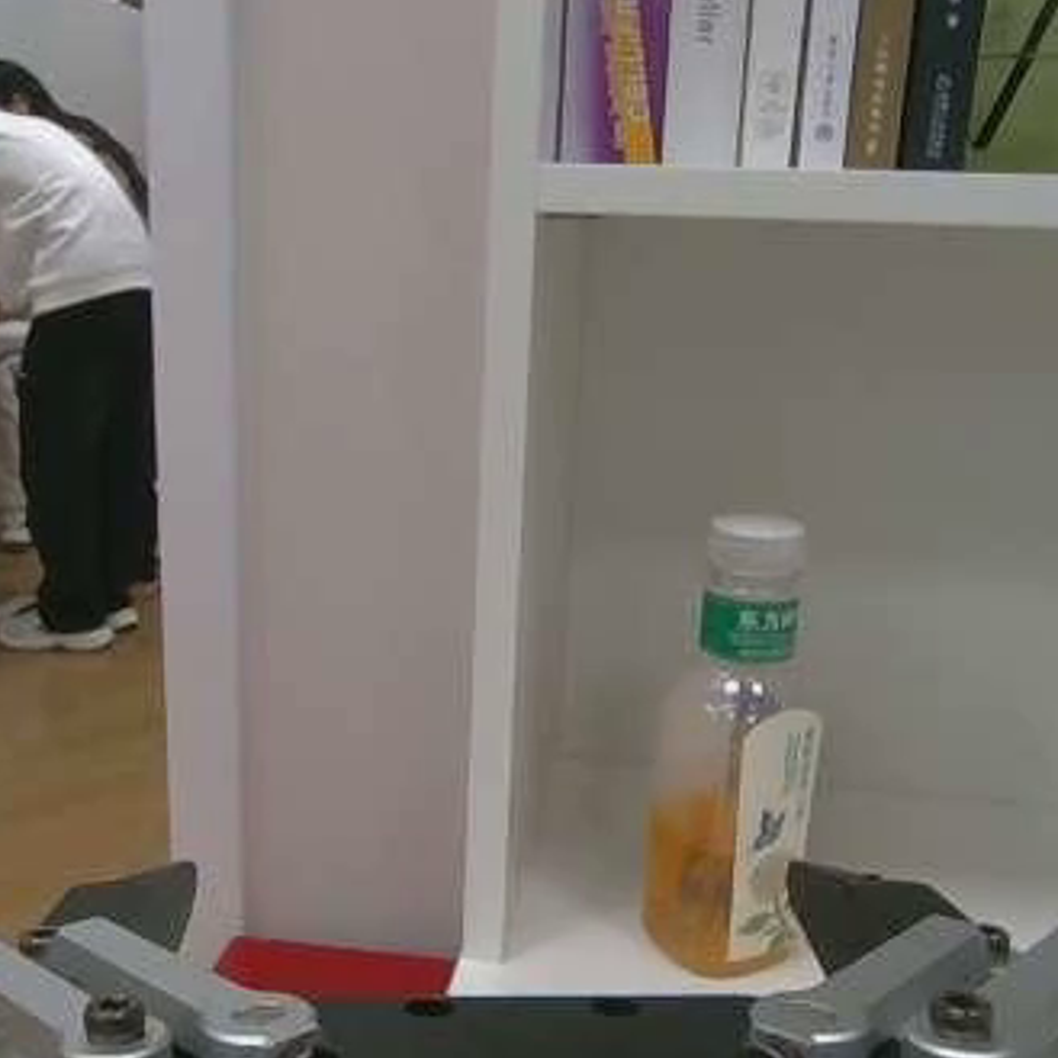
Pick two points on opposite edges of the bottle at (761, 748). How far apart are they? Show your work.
Actual span ~ 6.8 cm
Edges: (660, 736), (819, 755)
Span in the image = sqrt((819 - 660)**2 + (755 - 736)**2) = 160 px
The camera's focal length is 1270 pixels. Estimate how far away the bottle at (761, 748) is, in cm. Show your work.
Depth = focal length * actual span / span in the image = 1270 * 6.8 / 160 = 54.0 cm
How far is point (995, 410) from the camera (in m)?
0.690
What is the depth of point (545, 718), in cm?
69.8
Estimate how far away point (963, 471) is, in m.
0.702
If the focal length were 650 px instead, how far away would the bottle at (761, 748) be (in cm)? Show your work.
Depth = focal length * actual span / span in the image = 650 * 6.8 / 160 = 27.6 cm
